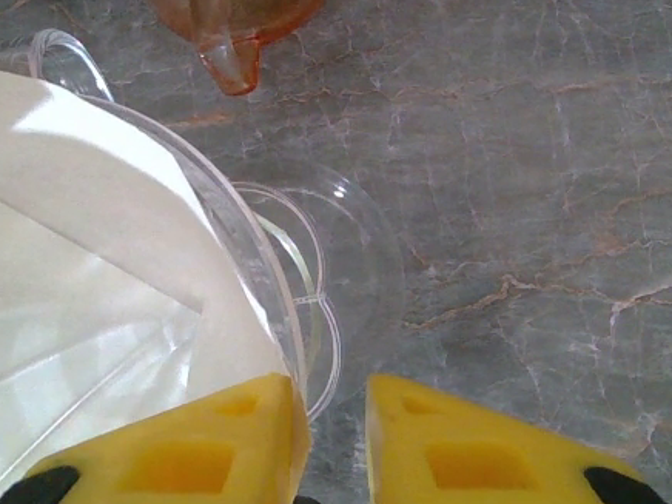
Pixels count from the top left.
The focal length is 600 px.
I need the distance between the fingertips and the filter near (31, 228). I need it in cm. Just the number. 8.2
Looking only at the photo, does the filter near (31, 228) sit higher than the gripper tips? yes
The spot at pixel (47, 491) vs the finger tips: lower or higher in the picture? lower
